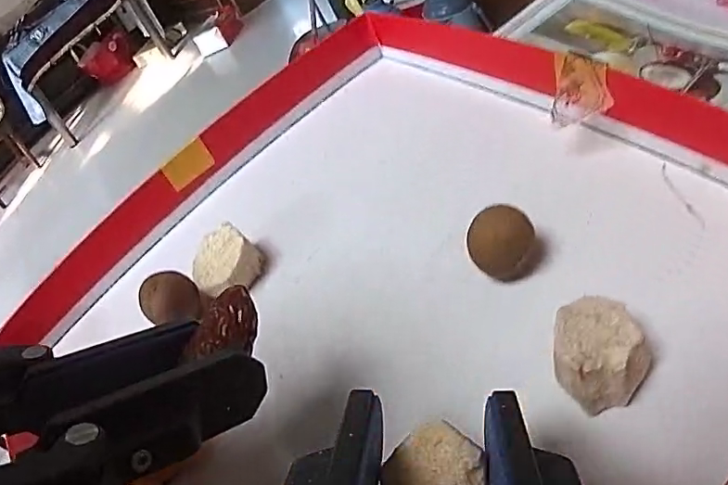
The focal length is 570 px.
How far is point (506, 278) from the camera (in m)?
0.183
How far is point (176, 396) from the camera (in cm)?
10.7
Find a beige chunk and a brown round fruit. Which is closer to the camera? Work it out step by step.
Beige chunk: pixel (601, 353), depth: about 13.7 cm
Brown round fruit: pixel (503, 236), depth: about 16.9 cm
Comparison: 13.7 < 16.9
Closer to the camera: beige chunk
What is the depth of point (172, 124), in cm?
244.4
